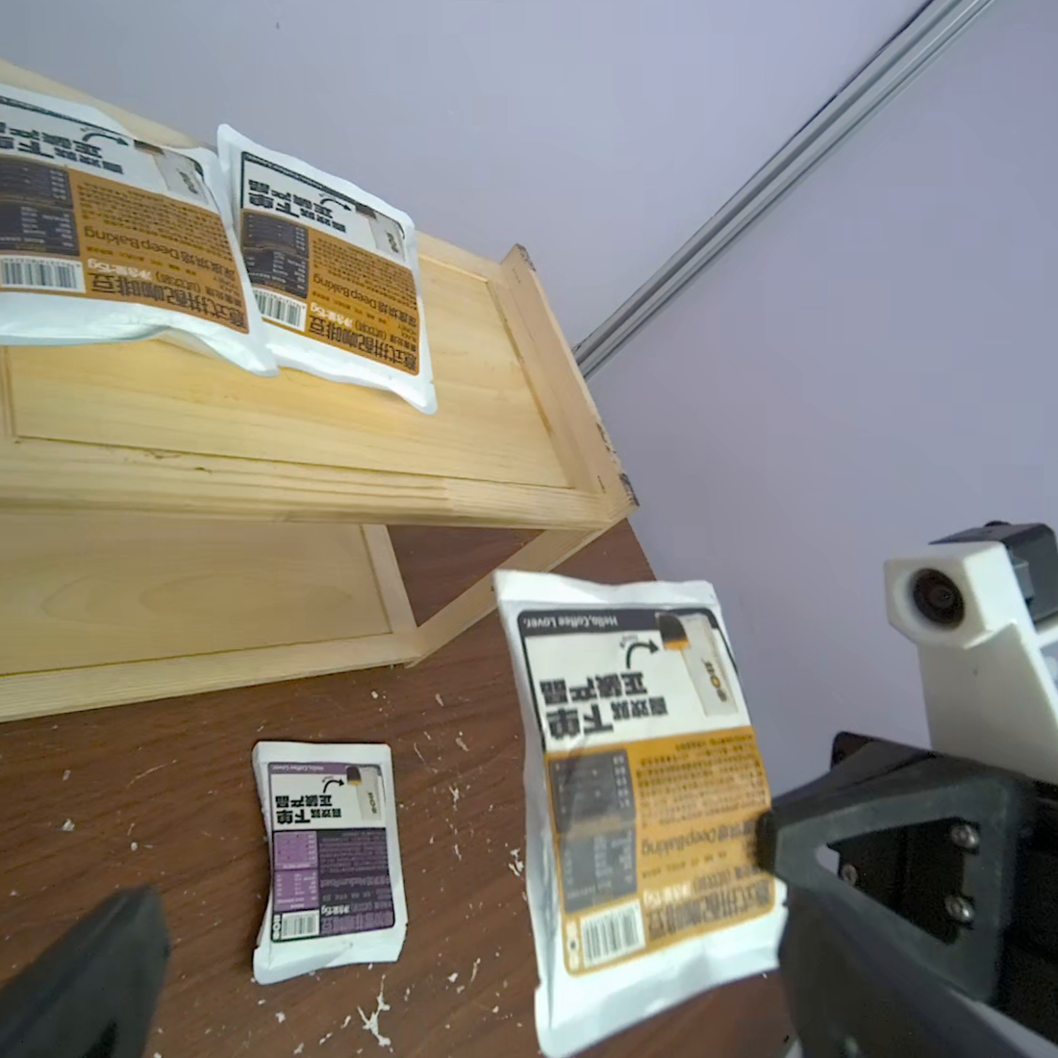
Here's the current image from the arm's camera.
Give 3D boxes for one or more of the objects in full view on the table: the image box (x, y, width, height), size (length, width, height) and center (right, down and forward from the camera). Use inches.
1. white and purple pouch: [253, 742, 154, 242]; [4.6, 3.4, 0.6]; [-4.7, 7.1, 15.1] in

